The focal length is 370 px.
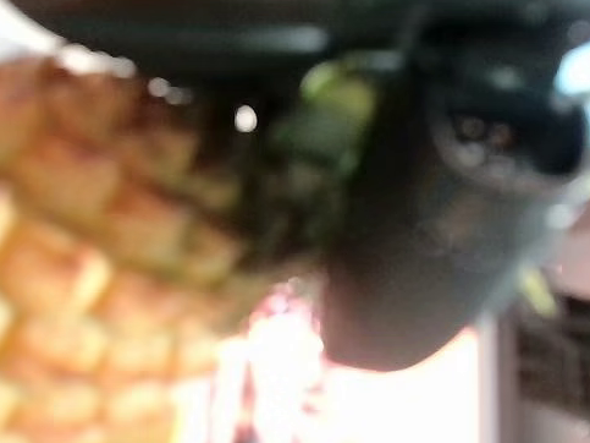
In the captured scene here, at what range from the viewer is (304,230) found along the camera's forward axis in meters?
0.101

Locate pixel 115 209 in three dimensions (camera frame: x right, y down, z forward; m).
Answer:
(-0.047, -0.003, 0.100)

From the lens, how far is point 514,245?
4.8cm

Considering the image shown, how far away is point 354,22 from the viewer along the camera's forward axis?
4.9 cm

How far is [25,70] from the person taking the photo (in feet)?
0.346

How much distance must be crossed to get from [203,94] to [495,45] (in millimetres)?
61

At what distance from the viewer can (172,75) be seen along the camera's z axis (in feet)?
0.209

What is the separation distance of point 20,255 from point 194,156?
0.050 m

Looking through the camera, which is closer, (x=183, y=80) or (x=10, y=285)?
(x=183, y=80)

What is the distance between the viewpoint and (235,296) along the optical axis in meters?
0.114

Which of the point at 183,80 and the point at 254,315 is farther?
the point at 254,315

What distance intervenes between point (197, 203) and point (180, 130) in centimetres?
2.0

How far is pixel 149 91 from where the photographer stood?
0.096m

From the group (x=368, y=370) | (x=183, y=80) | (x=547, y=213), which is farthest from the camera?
(x=368, y=370)

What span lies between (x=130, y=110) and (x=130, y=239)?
1.40 inches

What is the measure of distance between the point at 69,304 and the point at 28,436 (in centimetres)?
3.8

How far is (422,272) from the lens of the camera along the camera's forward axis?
0.061 m

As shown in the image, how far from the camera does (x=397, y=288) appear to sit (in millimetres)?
68

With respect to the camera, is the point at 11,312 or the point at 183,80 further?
the point at 11,312

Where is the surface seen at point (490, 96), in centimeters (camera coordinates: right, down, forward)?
(2.5, -1.6, 4.6)

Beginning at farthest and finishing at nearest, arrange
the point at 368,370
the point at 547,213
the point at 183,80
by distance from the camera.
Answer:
the point at 368,370
the point at 183,80
the point at 547,213

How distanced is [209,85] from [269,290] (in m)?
0.064

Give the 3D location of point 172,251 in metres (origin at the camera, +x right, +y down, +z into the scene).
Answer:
(-0.034, 0.008, 0.105)
